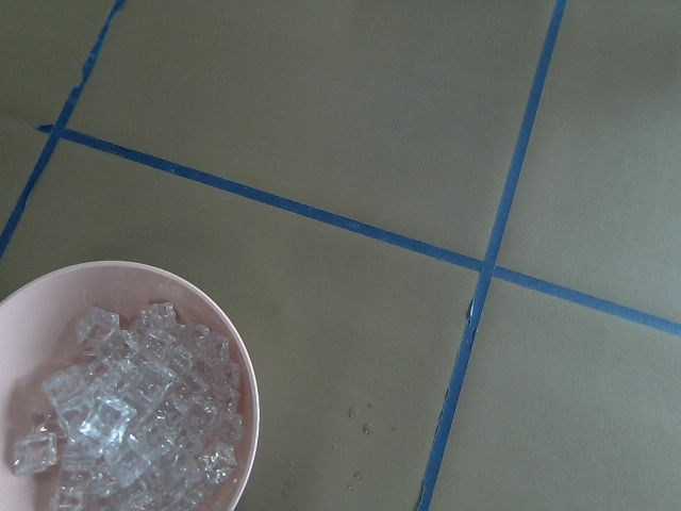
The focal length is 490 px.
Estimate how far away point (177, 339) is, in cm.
37.2
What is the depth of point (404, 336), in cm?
41.0
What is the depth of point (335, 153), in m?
0.442
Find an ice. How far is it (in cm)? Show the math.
Pixel: (36, 449)
Endpoints: (15, 454), (56, 452)
Span in pixels = sqrt((56 - 15)^2 + (454 - 452)^2) = 41 px
Actual span: about 2.8 cm
Depth = focal length * actual span / span in pixels = 490 * 2.8 / 41 = 33.5 cm
